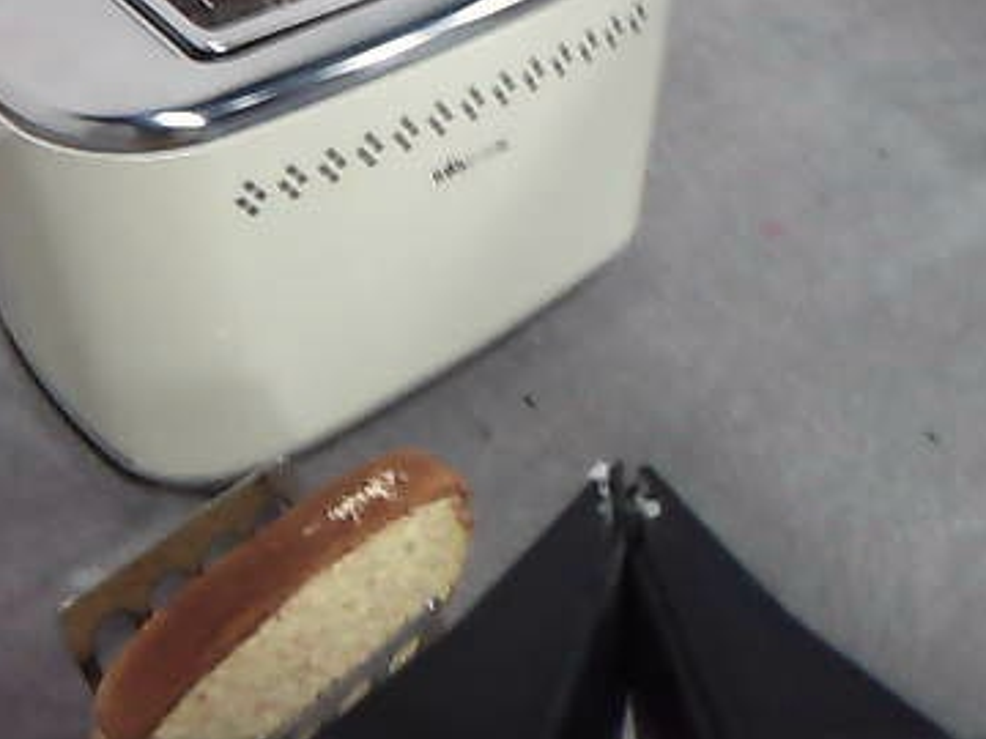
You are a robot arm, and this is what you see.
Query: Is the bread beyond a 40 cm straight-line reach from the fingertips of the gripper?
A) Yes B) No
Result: B
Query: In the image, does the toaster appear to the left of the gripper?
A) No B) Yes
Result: B
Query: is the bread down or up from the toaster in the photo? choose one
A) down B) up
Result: A
